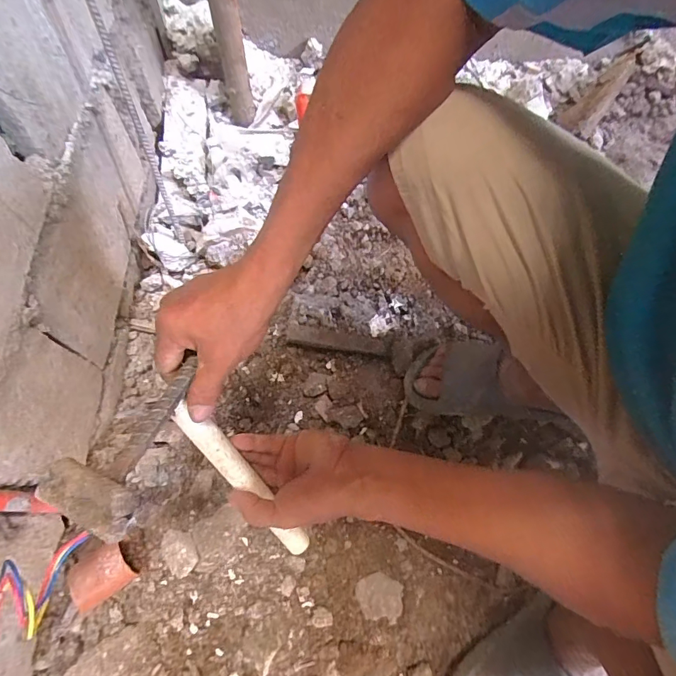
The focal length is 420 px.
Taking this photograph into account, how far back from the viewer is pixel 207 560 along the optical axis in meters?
0.544

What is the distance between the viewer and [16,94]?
47.1 centimetres

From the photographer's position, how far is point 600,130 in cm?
94.8

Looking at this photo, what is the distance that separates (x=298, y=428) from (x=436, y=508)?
0.374 meters

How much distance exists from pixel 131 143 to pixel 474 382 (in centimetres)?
72.6

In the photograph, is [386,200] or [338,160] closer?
[338,160]

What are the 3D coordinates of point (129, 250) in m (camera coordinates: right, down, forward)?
(-0.373, -0.157, 0.757)

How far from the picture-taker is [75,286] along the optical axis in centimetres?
58.1

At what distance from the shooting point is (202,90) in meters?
0.911

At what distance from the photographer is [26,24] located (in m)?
0.501

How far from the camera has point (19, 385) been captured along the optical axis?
1.552 feet

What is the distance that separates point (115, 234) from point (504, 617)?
809mm

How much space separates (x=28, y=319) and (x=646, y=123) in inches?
48.57

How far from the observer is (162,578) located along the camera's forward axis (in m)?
0.555

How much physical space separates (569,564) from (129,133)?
88.5cm

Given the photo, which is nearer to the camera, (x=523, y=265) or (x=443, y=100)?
(x=443, y=100)

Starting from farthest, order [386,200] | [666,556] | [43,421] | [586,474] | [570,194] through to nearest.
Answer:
[586,474] → [43,421] → [386,200] → [570,194] → [666,556]

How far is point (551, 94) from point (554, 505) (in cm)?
100.6

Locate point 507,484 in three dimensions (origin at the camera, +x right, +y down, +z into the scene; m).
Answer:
(0.136, 0.118, 0.340)

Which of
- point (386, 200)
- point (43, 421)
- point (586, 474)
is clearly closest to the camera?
point (386, 200)

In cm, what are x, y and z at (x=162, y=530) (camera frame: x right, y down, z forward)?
(-24.3, 26.5, 58.4)

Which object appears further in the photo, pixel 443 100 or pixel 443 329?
pixel 443 329

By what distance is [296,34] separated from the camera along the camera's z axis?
0.928m
